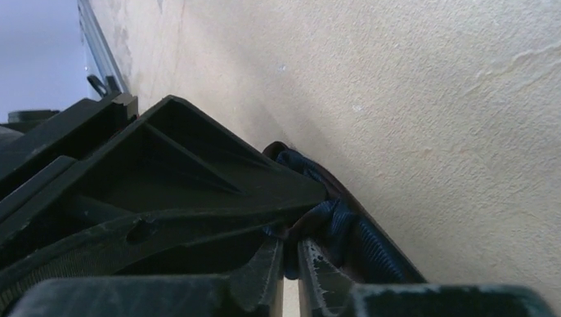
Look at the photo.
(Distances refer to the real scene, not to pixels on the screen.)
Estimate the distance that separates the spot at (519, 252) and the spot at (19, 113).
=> 19 in
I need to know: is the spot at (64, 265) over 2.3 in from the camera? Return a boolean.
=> true
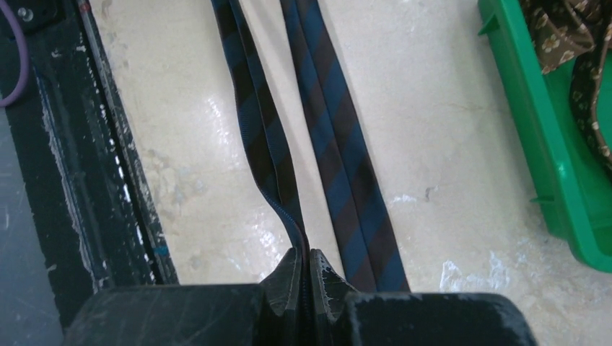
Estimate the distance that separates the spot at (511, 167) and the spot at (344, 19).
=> 8 in
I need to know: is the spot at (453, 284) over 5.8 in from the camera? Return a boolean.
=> true
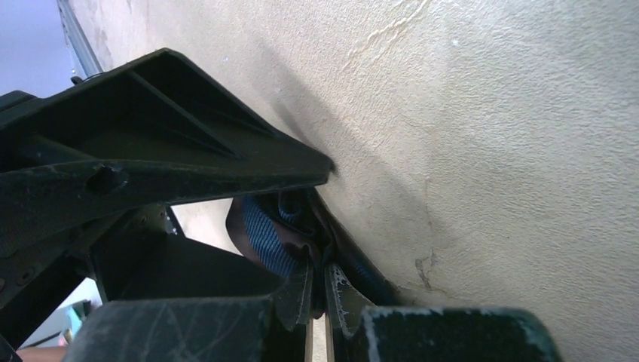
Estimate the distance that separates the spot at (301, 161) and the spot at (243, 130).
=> 1 in
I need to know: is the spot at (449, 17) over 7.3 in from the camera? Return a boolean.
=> false
